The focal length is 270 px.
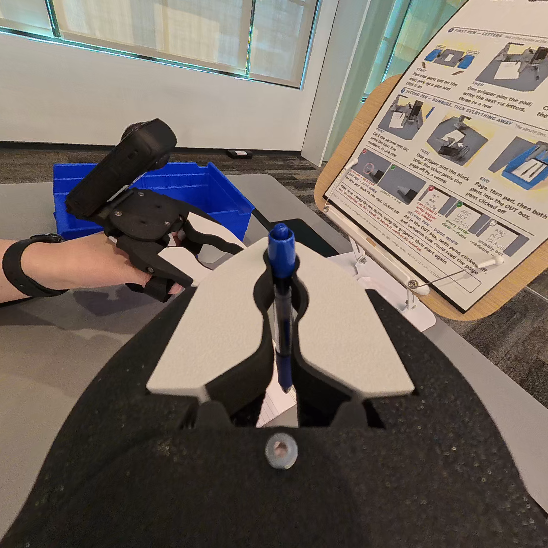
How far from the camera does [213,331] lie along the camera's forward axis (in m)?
0.078

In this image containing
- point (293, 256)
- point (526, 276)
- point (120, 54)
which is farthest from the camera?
point (120, 54)

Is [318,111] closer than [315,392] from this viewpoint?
No

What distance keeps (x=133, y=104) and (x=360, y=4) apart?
2.364 meters

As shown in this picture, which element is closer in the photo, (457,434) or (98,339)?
(457,434)

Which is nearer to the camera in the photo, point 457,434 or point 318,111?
point 457,434

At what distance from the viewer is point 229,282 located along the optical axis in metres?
0.097

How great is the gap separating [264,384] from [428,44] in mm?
511

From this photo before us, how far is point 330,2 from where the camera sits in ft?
8.582

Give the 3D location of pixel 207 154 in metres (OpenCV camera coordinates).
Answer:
(-0.731, -1.314, 2.920)

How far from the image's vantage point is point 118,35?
2.075 m

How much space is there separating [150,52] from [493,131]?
2891 mm

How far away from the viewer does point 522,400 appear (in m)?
0.401

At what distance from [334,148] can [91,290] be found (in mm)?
3754

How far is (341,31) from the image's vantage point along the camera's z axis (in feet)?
8.875

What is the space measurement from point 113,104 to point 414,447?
302.4cm

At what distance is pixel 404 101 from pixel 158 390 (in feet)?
1.550

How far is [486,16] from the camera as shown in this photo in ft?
1.067

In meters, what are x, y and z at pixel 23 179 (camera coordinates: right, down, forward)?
(-1.720, -0.653, 1.874)

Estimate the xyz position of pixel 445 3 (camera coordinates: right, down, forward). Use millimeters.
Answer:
(2282, -3598, 3354)

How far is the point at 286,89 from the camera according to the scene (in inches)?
116.81

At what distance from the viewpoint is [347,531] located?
0.041 metres

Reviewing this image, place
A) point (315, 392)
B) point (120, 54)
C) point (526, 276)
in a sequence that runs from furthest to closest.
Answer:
point (120, 54) > point (526, 276) > point (315, 392)
